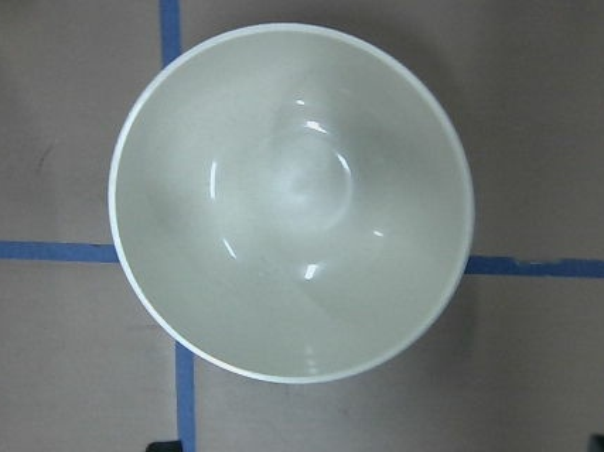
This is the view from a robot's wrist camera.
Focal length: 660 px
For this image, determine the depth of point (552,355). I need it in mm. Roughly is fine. 346 mm
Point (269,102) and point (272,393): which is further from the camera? point (272,393)
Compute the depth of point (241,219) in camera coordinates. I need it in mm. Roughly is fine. 336 mm
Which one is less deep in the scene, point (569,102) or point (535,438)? point (569,102)
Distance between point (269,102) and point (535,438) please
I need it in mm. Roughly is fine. 233 mm
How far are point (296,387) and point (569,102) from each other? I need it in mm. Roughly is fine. 205 mm
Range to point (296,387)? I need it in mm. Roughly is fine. 364 mm
